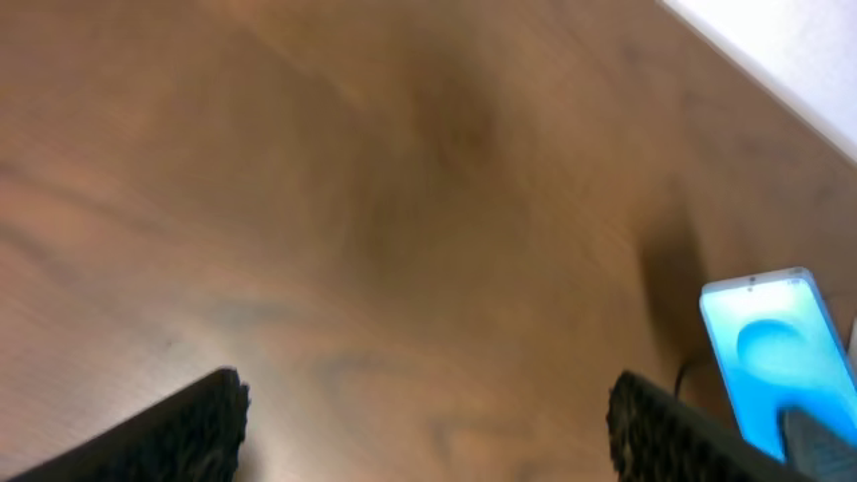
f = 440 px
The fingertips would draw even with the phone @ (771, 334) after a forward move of 17.5 cm.
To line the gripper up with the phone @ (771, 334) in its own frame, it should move 24.1 cm to the right and 12.1 cm down.
